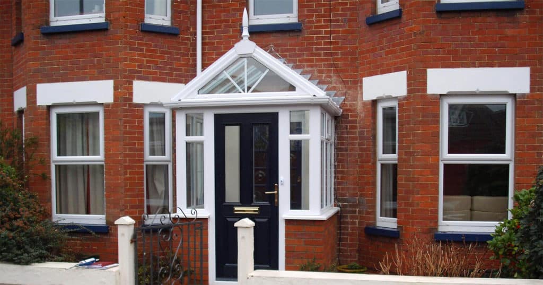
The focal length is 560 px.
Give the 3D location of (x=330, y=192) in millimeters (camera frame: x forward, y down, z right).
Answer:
(8336, 750, 873)

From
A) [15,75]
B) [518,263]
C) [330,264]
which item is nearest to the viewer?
[518,263]

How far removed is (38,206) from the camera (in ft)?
27.3

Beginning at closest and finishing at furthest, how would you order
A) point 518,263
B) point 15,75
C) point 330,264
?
point 518,263
point 330,264
point 15,75

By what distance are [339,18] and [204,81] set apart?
96.0 inches

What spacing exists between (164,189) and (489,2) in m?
5.50

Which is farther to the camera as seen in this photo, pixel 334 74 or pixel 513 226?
pixel 334 74

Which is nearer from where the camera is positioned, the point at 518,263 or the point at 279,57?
the point at 518,263

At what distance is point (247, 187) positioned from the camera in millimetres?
7750

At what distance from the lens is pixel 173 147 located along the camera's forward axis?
8.83 m

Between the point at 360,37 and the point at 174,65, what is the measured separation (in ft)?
9.72

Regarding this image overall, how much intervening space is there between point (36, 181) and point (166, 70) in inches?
107

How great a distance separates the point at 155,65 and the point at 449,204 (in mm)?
4861

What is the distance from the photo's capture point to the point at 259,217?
769 centimetres

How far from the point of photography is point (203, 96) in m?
7.78

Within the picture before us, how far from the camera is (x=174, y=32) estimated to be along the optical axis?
29.0 feet

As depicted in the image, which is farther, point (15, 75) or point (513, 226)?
point (15, 75)

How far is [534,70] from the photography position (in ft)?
24.8

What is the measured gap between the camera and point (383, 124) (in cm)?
836

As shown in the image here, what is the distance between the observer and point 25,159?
29.3 feet

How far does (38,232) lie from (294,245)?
3.40 metres

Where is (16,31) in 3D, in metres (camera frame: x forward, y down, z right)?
(9.82, -1.95, -4.48)

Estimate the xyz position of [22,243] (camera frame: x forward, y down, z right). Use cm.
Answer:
(727, 132, -324)
